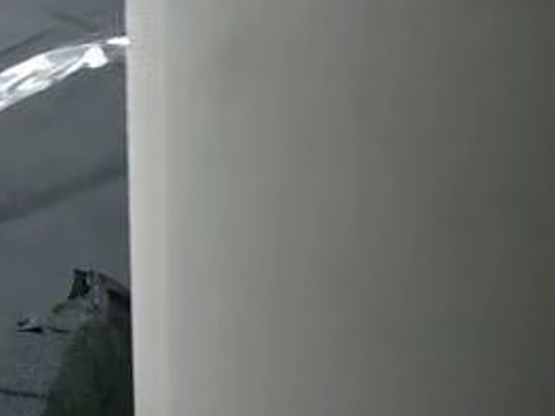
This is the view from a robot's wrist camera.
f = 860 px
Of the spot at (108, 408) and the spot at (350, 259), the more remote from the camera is the spot at (108, 408).
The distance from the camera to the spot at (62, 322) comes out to 8.3 centimeters.
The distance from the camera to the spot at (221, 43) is 5.6 centimeters.
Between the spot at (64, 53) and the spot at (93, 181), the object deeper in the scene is the spot at (64, 53).
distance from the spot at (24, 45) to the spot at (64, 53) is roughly 3.7 centimeters
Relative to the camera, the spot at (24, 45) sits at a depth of 48.5 centimeters.
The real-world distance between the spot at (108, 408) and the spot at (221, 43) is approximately 3.9 centimeters.
